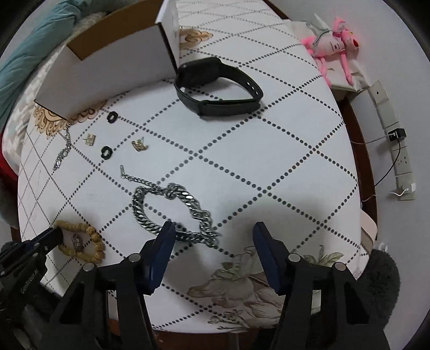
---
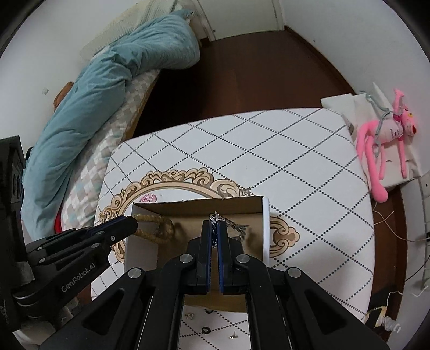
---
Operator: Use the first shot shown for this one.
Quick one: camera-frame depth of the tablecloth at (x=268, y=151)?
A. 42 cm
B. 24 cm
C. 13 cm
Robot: C
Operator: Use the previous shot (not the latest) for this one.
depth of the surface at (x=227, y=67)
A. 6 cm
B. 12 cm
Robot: B
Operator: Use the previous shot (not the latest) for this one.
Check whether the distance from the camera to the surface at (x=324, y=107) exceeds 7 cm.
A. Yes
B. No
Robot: A
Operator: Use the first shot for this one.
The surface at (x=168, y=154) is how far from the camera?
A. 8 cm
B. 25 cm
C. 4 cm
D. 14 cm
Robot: D
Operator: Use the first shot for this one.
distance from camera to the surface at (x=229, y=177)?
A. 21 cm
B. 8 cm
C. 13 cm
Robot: C
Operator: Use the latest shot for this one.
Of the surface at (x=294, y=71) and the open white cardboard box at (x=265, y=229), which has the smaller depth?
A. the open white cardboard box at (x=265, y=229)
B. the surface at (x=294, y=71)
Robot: A
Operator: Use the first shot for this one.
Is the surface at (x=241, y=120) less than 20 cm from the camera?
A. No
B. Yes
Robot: B
